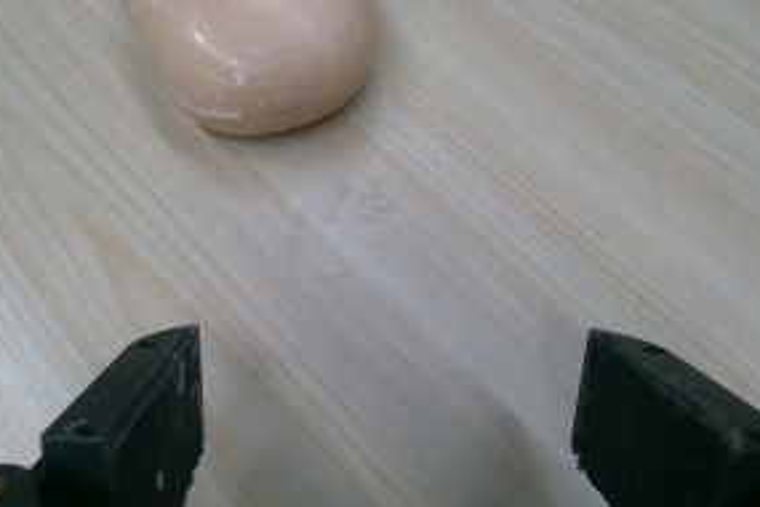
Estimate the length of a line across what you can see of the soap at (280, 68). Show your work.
Real size: about 5.1 cm
Endpoints: (150, 68), (369, 68)
Size in the image = 369 - 150 = 219 px
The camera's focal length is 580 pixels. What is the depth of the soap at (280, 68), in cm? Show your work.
Distance = focal length * real size / size in the image = 580 * 5.1 / 219 = 13.5 cm
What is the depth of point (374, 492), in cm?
11.6
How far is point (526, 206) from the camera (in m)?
0.14
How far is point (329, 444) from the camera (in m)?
0.12
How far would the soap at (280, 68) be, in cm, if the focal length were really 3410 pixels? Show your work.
Distance = focal length * real size / size in the image = 3410 * 5.1 / 219 = 79.4 cm
